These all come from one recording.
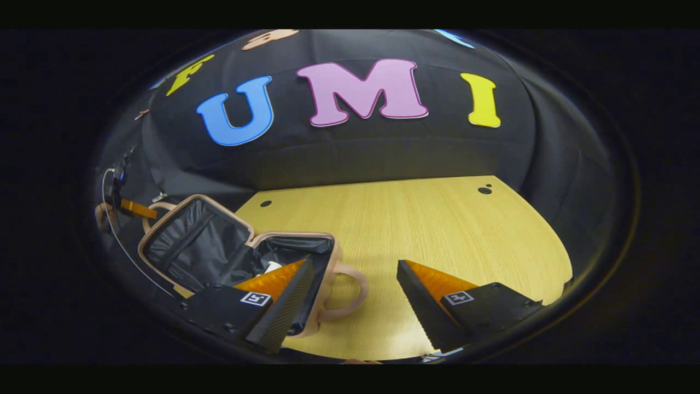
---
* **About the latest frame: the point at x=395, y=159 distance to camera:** 57.3 cm
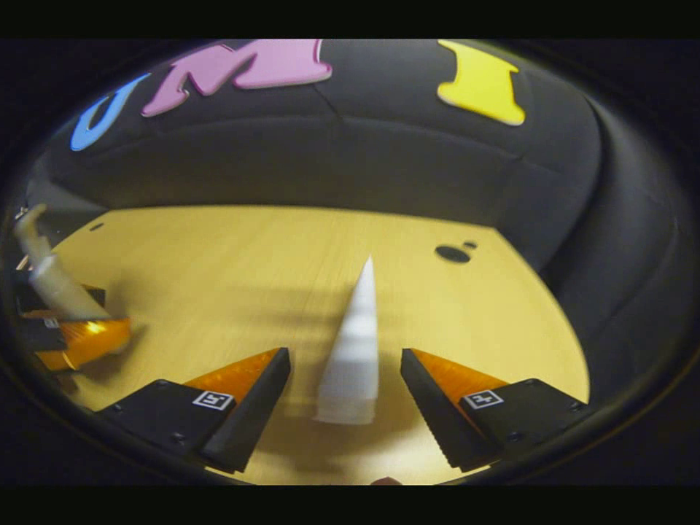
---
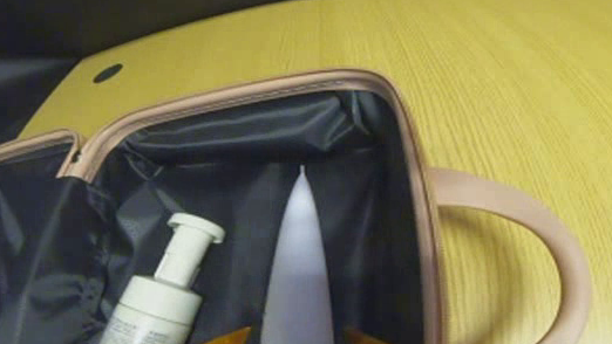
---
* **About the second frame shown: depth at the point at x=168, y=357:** 11.9 cm
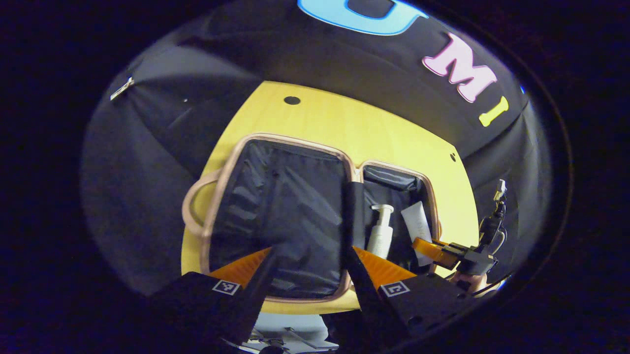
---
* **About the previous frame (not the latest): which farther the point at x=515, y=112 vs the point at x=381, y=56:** the point at x=381, y=56
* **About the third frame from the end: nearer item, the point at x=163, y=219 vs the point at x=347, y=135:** the point at x=347, y=135
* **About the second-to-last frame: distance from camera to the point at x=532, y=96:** 25.3 cm
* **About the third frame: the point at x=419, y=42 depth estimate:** 34.5 cm
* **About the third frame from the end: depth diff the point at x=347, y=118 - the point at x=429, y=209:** -12.7 cm
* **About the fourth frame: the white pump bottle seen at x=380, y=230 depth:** 29.8 cm
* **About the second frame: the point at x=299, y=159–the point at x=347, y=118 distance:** 13.0 cm
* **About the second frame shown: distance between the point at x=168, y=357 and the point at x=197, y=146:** 48.3 cm
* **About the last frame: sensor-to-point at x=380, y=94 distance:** 48.2 cm
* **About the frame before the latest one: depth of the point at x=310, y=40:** 40.1 cm
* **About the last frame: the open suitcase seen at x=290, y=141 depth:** 30.8 cm
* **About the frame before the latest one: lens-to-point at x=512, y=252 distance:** 18.1 cm
